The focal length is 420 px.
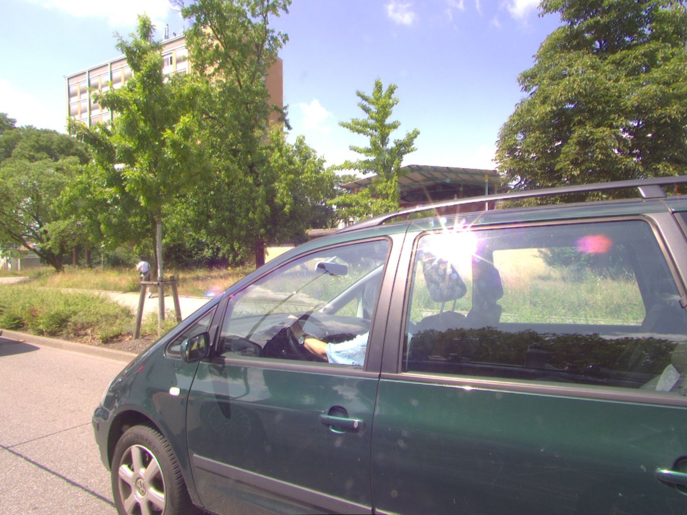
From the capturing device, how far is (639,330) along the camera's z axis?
8.29 ft

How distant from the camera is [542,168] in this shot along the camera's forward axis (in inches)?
569

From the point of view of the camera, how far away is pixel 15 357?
7145mm

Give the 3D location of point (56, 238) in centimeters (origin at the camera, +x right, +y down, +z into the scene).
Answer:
(-1785, -111, 2615)

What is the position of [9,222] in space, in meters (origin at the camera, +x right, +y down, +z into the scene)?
(-22.02, -2.19, 27.79)

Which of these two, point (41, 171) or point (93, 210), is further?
point (41, 171)

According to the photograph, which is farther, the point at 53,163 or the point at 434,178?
the point at 434,178

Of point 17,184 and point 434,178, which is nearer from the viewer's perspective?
point 17,184

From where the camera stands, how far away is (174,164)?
714cm

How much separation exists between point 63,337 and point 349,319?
7.91m

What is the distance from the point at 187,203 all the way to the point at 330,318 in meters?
18.6

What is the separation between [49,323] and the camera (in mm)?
8977

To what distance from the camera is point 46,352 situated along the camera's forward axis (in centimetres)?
757

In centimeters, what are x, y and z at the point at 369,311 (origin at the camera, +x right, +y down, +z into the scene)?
(21, 42, 337)

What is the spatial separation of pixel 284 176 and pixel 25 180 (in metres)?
19.7

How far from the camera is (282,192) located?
18.9 meters

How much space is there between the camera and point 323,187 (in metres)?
17.8

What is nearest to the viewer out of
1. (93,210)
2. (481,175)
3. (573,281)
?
(573,281)

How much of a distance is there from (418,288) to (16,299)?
38.9ft

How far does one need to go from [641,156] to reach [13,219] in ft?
112

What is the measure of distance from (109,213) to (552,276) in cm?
1938

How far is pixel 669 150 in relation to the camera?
492 inches

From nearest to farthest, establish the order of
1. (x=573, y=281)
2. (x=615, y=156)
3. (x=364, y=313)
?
(x=573, y=281), (x=364, y=313), (x=615, y=156)
